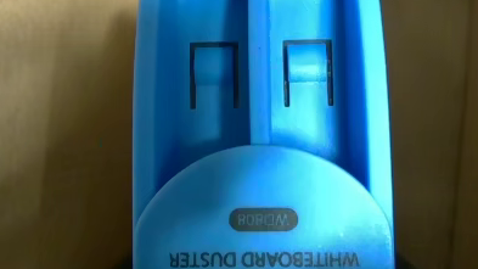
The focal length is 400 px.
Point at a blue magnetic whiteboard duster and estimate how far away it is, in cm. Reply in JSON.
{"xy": [264, 265], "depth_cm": 7.3}
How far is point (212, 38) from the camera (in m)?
0.09
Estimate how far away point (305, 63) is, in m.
0.09
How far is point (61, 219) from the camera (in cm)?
12.4
